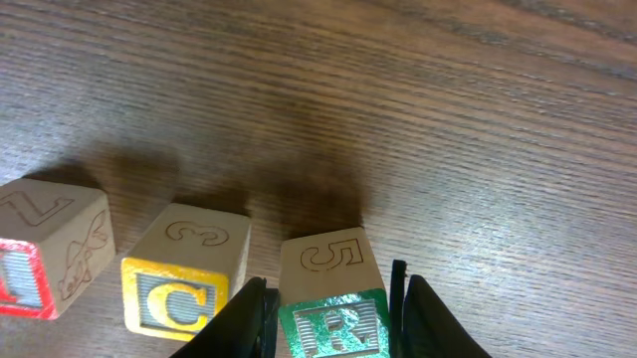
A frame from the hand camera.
Question: What's the camera depth reading for pixel column 595, row 20? Round it.
Answer: Depth: 0.09 m.

Question: Would you say pixel column 377, row 304 is behind pixel column 634, row 199, depth-wise, from the camera's view?
Answer: no

Question: How far from pixel column 529, row 312 is pixel column 443, row 263? Round it.
Answer: Close to 0.05 m.

